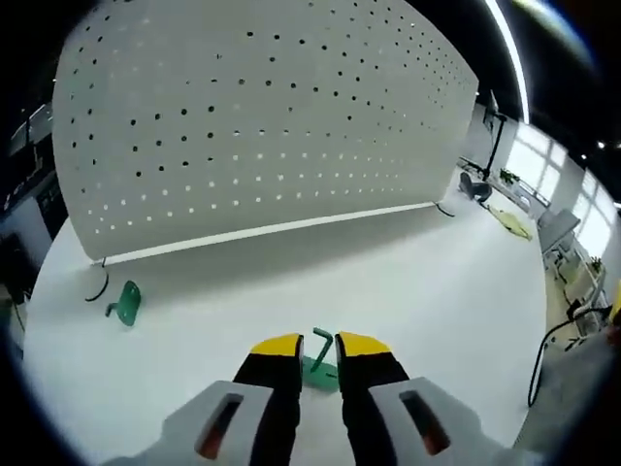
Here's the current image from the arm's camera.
If I'm looking through this camera, how far away is the point at (282,172)? Give it in cm. A rough figure will do.
=> roughly 22 cm
Work out which of the point at (208,349) and the point at (362,281) is closer to the camera.
=> the point at (208,349)
If you stretched a string from the point at (296,349) straight to the point at (282,172), how long would it be? Give it in cm. A rough figure will do.
=> roughly 19 cm
Please tell me the depth of the point at (286,218) as seen from the camera. Give it in cm. A rough figure will do.
=> roughly 26 cm
the depth at the point at (343,65)? Give it in cm. A rough figure will do.
=> roughly 16 cm
Tell me the distance from the camera to the point at (281,295). Give it in cm. A rough figure will do.
=> roughly 19 cm
Checking: how far is the point at (343,65) from the point at (281,295)? Give it in cm. A rough figure will do.
=> roughly 25 cm
